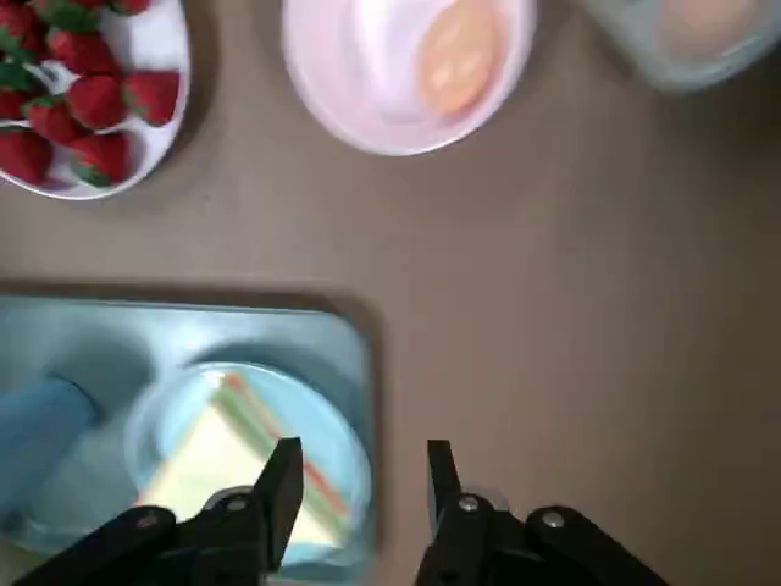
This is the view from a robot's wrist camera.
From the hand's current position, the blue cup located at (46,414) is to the left.
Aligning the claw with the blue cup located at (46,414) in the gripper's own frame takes 9.7 in left and 2.2 in down.
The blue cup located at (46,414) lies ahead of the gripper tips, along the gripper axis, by 7.2 in.
